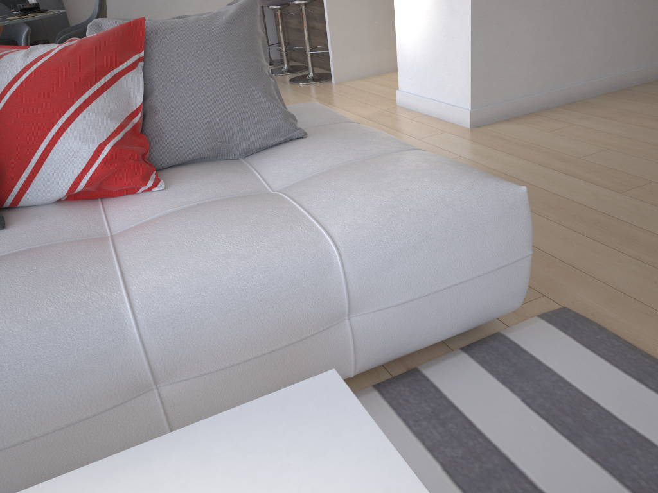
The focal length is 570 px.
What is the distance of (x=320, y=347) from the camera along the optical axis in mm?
1208

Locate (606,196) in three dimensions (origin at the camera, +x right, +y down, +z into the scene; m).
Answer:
(1.05, -0.19, 2.16)

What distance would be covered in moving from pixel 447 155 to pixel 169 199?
66.0 inches

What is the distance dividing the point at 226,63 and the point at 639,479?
4.59 ft

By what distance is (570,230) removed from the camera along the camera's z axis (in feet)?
6.41

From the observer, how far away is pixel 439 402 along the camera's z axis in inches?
50.3

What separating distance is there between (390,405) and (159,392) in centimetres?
51

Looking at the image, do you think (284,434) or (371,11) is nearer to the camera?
(284,434)

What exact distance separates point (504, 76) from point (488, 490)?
2534mm

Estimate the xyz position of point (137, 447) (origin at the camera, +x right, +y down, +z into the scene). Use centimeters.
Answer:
(-22, 23, 66)

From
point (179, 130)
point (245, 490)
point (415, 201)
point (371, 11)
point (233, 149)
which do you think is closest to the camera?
point (245, 490)

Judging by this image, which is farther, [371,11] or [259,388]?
[371,11]

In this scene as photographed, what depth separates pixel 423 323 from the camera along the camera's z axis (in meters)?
1.31

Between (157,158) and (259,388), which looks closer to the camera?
(259,388)

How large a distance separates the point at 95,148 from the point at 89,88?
16cm

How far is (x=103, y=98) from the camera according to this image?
146cm

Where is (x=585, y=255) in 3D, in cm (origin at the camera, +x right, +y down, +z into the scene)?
(81, 3, 180)

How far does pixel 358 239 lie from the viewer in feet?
3.89

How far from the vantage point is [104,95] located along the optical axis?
1.46m

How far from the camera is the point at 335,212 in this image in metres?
1.26

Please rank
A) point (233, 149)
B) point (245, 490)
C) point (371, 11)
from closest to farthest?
point (245, 490) < point (233, 149) < point (371, 11)

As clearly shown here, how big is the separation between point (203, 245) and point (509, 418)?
741 mm

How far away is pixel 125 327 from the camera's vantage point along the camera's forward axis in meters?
1.02
